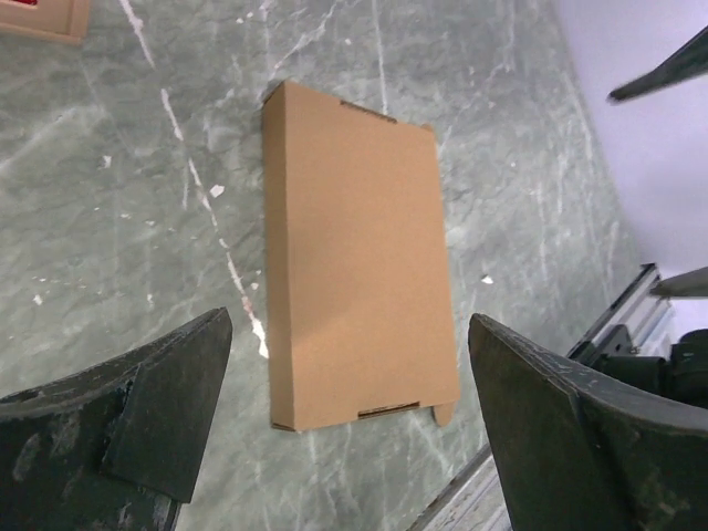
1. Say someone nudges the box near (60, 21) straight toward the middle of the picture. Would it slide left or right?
right
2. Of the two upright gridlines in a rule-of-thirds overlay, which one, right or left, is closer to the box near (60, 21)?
left
